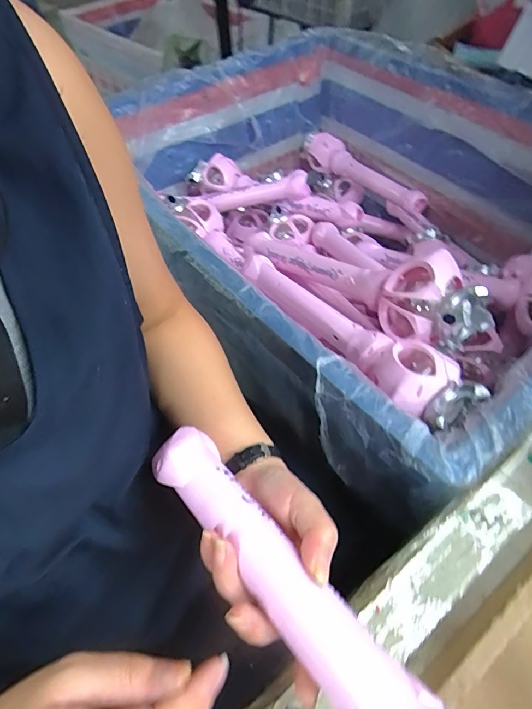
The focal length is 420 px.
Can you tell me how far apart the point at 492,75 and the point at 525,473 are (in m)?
0.727

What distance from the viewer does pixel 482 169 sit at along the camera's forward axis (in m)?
0.754

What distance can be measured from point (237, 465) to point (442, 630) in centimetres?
17.8

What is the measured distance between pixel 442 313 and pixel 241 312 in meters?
0.211

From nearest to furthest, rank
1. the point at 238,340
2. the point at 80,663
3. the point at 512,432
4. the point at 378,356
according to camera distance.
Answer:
the point at 80,663 < the point at 512,432 < the point at 378,356 < the point at 238,340

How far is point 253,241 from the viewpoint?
2.126 ft

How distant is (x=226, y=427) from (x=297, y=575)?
134mm

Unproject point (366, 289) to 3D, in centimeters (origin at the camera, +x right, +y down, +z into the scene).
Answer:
(11.8, -7.7, 49.9)

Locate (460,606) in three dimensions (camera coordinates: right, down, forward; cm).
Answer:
(13.5, 17.5, 29.5)

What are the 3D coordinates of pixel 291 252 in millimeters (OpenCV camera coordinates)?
(36, -142, 590)

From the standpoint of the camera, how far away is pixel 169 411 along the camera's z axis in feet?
1.142

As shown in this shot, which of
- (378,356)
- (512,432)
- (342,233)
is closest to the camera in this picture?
(512,432)

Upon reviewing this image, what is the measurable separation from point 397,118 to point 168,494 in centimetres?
83.7

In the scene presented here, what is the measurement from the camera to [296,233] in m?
0.770

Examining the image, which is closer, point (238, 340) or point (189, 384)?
point (189, 384)

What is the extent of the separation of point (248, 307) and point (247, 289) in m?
0.021

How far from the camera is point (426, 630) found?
0.949 feet

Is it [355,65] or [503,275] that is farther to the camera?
[355,65]

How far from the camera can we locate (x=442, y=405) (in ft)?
1.316

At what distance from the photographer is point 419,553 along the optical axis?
31.6 cm

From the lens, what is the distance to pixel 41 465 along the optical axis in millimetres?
220

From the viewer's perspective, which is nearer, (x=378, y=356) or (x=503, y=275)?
(x=378, y=356)

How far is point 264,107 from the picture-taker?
0.920 meters
